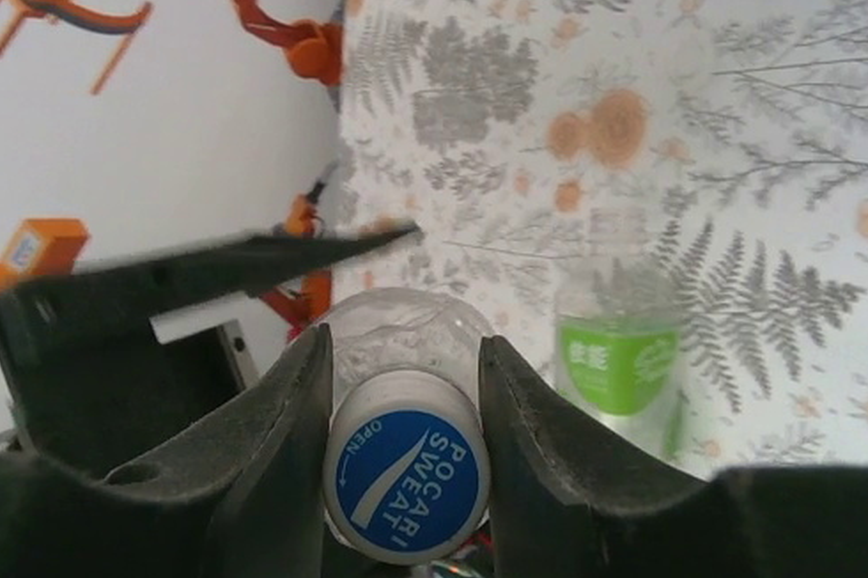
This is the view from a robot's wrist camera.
**gripper aperture needed for the bottle cap at (x=408, y=460) in millimeters? Tell me briefly.**
Close to 28 mm.

